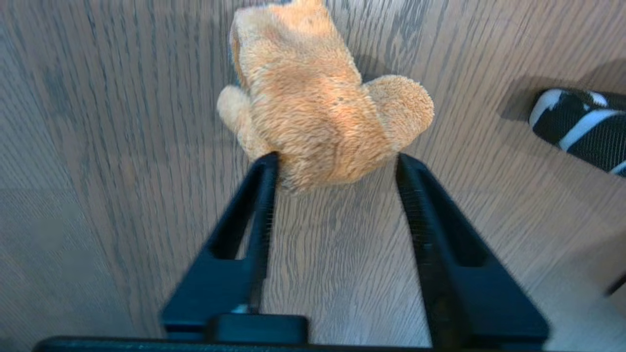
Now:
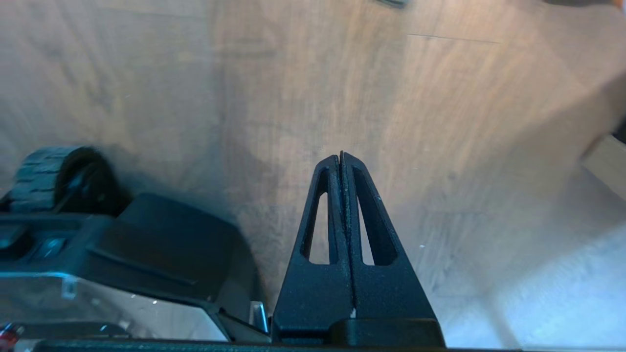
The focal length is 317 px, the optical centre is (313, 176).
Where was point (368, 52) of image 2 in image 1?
[321, 213]
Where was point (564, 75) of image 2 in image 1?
[586, 217]
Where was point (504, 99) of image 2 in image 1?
[510, 245]
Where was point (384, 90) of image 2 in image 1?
[349, 251]
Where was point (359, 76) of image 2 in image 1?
[312, 239]
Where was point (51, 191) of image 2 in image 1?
out of view
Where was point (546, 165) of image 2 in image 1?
[560, 302]
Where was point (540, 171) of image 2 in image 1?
[553, 307]
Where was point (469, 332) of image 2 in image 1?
out of view
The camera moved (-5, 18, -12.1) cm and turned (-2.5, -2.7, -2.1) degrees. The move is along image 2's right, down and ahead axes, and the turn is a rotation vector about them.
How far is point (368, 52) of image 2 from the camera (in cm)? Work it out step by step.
In image 1: (321, 213)
Lens distortion: small
Corrected for the turn = (321, 213) rotated by (2.5, 2.7, 2.1) degrees = (335, 200)
Shift in y = 200 − 52 = 148 px
Pixels from centre = 200 − 176 = 24 px
Depth = (focal length × move down − pixels from centre × move ahead) ÷ shift = (317 × 18 − 24 × (-12.1)) ÷ 148 = (5706 − (-290.4)) ÷ 148 = 5996.4 ÷ 148 = 40.5 cm
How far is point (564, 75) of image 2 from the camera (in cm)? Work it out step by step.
In image 1: (586, 217)
Lens distortion: small
Corrected for the turn = (586, 217) rotated by (2.5, 2.7, 2.1) degrees = (610, 215)
Shift in y = 215 − 75 = 140 px
Pixels from centre = 215 − 176 = 39 px
Depth = (focal length × move down − pixels from centre × move ahead) ÷ shift = (317 × 18 − 39 × (-12.1)) ÷ 140 = (5706 − (-471.9)) ÷ 140 = 6177.9 ÷ 140 = 44.1 cm
